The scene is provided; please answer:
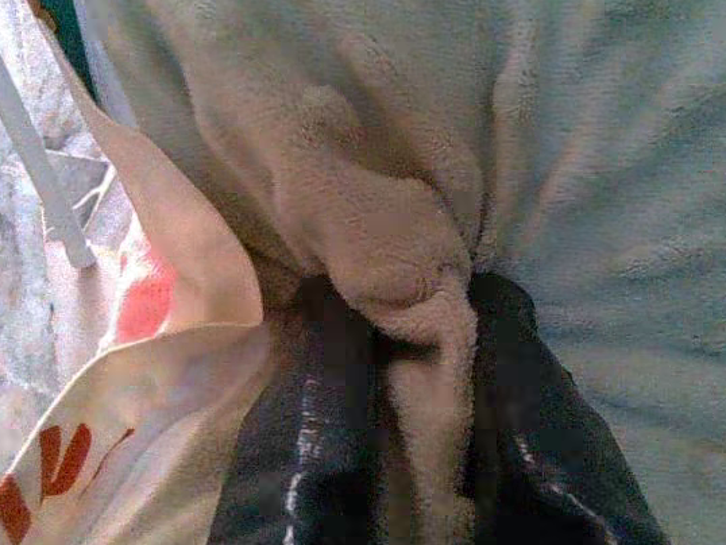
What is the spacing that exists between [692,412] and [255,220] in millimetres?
79

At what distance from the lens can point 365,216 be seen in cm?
7.8

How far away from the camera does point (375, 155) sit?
80 millimetres

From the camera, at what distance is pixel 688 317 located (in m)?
0.09

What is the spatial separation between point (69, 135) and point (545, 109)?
648 millimetres

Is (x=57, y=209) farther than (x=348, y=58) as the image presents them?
Yes

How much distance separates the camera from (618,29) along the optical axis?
76 millimetres

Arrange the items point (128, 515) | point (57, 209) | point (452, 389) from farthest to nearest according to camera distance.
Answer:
point (57, 209), point (128, 515), point (452, 389)

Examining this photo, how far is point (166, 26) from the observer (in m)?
0.08

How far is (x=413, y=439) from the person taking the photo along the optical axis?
2.56 inches

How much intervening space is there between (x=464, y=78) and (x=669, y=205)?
3.7 cm

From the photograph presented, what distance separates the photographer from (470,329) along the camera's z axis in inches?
2.86

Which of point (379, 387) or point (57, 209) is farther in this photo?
point (57, 209)

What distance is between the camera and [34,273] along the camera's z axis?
561 mm

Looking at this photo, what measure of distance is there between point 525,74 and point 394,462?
57 millimetres

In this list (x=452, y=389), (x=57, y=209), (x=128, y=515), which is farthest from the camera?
(x=57, y=209)

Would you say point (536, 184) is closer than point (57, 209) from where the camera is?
Yes

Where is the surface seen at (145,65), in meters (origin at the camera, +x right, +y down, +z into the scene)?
(-0.034, -0.032, 0.086)

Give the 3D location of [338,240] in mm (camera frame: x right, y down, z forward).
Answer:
(-3, -4, 78)

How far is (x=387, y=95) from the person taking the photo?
3.07 inches

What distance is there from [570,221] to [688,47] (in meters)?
0.03

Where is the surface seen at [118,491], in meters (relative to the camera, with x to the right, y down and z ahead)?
(-0.040, 0.036, 0.089)
